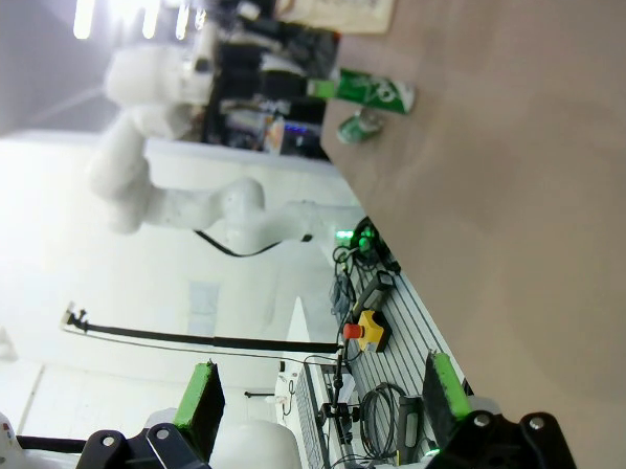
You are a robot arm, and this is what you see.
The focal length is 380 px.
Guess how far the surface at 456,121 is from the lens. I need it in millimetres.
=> 446mm
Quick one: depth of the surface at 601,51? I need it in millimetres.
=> 224mm
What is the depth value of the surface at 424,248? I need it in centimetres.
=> 49.8cm
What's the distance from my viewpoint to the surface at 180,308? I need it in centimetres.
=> 217.1cm
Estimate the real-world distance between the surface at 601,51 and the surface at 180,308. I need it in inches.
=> 89.9in
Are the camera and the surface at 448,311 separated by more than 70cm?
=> No
